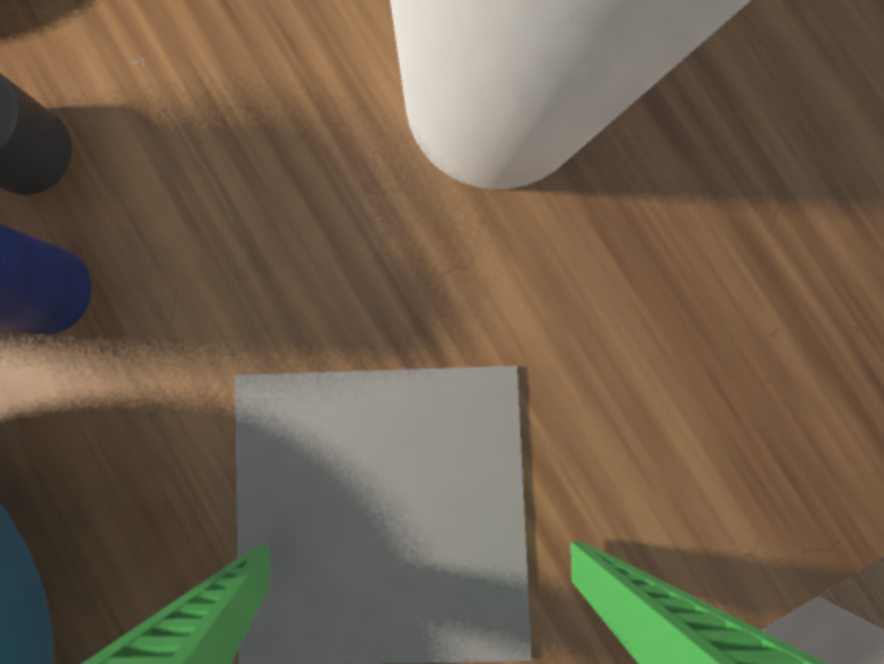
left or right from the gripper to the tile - Left
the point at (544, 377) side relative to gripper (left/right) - Right
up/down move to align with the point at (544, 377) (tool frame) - Up by 0.054 metres
